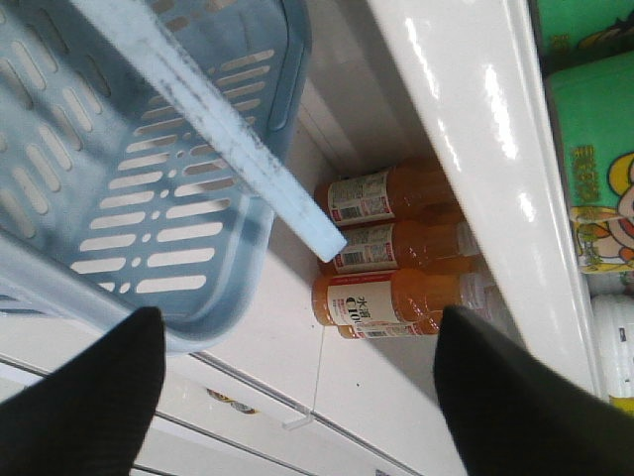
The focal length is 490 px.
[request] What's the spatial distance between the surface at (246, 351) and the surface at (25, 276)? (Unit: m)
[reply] 0.364 m
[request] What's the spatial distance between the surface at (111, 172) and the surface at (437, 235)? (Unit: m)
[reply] 0.373 m
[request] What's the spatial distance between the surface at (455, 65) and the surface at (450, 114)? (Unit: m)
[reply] 0.016 m
